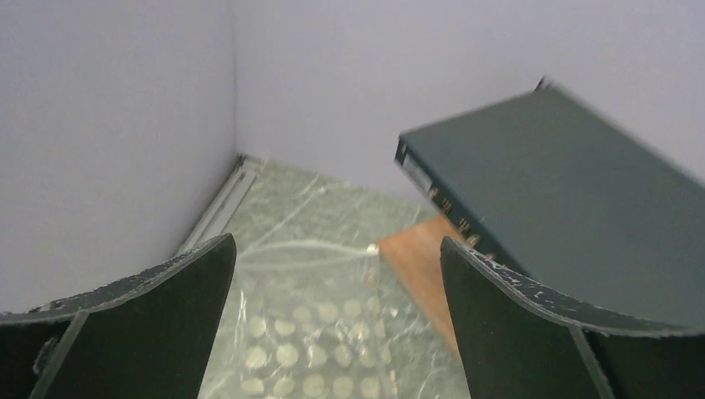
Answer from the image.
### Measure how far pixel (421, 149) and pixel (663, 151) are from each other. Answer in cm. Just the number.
47.2

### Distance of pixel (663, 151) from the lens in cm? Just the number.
58.7

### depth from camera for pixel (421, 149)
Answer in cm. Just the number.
40.8

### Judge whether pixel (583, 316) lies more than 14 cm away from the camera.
No.

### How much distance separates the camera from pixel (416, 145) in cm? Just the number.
41.0

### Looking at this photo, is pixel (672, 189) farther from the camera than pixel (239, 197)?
No.

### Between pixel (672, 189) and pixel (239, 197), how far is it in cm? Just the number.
65.7

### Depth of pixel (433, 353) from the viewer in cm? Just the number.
55.7

